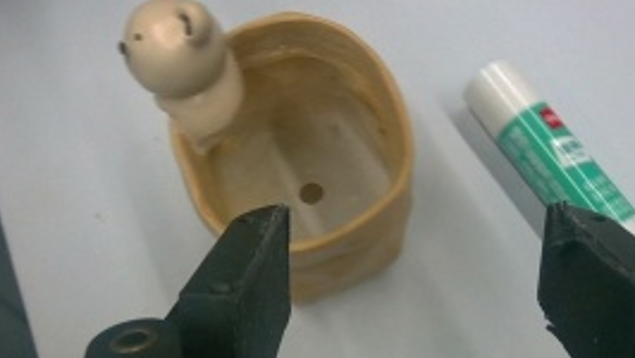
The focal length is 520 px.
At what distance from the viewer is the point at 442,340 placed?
0.625 feet

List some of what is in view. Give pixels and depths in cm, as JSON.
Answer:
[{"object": "cup", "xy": [306, 182], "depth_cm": 22.1}]

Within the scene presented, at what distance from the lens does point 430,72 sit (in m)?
0.242

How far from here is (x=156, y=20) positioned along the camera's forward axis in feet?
0.441

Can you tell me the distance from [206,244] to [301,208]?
0.042m

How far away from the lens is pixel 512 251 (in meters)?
0.201

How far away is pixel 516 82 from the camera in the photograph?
206 mm

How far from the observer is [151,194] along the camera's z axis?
23.2 cm

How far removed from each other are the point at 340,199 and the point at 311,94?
1.96 inches

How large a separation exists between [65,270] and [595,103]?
24.0cm

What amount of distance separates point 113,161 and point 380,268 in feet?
0.424

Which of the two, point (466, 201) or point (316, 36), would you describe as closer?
point (316, 36)

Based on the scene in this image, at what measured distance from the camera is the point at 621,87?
8.93 inches

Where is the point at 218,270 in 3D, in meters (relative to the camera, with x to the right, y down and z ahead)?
(-0.015, 0.014, 0.080)

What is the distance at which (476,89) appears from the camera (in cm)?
21.3

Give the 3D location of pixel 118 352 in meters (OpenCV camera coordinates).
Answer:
(-0.025, 0.022, 0.067)

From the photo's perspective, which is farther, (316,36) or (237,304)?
(316,36)

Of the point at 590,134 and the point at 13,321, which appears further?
the point at 13,321
